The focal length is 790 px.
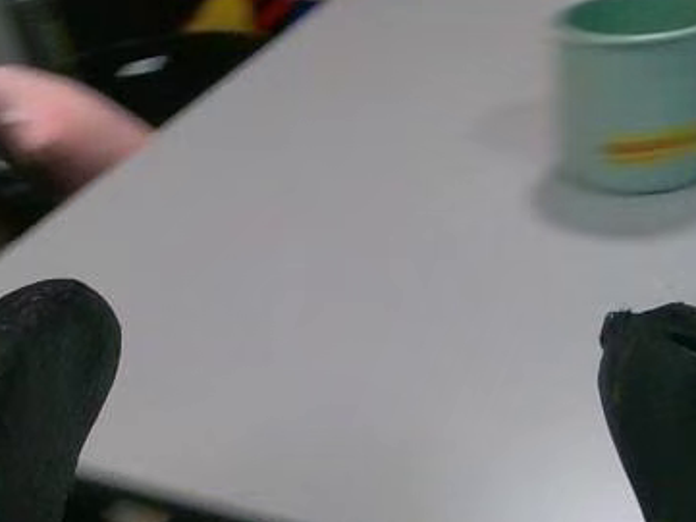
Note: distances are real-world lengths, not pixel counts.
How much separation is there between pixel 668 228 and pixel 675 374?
29.5 cm

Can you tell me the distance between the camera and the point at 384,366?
313 mm

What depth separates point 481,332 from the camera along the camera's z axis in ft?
1.050

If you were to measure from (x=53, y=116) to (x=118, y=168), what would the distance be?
0.349m

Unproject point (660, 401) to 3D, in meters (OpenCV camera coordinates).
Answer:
(0.034, 0.015, 0.088)

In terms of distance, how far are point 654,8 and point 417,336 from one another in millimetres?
214

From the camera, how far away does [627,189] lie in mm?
386

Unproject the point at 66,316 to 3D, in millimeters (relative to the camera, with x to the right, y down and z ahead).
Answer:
(-31, 6, 85)

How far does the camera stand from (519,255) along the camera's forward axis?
14.22 inches

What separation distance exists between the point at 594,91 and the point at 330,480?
0.709ft

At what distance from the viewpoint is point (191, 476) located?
280mm

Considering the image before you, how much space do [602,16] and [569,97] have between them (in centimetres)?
6.1

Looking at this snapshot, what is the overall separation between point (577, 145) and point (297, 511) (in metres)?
0.229

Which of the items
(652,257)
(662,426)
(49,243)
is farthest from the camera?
(49,243)

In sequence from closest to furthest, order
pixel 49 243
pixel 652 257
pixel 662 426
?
pixel 662 426, pixel 652 257, pixel 49 243

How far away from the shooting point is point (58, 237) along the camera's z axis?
1.514 feet

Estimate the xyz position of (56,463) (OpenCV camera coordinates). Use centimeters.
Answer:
(-3.0, 2.1, 7.9)

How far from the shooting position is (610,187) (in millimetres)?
388

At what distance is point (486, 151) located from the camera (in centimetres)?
45.2

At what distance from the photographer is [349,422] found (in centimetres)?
29.0

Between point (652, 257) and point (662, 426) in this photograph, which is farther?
point (652, 257)

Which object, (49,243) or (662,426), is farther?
(49,243)
